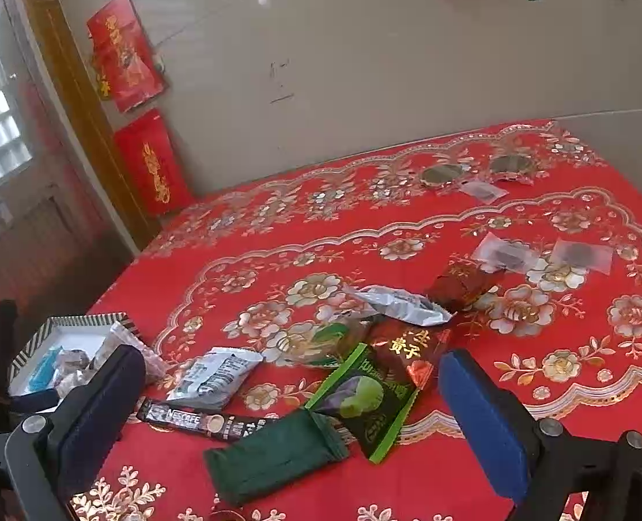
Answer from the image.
Range to the tray at pixel (37, 346)?
A) 183.1 cm B) 42.4 cm C) 380.5 cm D) 88.1 cm
B

Can you tell how far the bright green packet at pixel (363, 400) is from the camera?
A) 20.8 cm B) 10.7 cm C) 40.3 cm D) 5.5 cm
A

At what distance from the camera does the point at (314, 490) appear?
A) 19.6 cm B) 35.2 cm C) 63.5 cm
A

Need depth of the Nescafe stick at pixel (204, 423) from the camera.
A) 17.0 cm B) 11.4 cm C) 25.4 cm
C

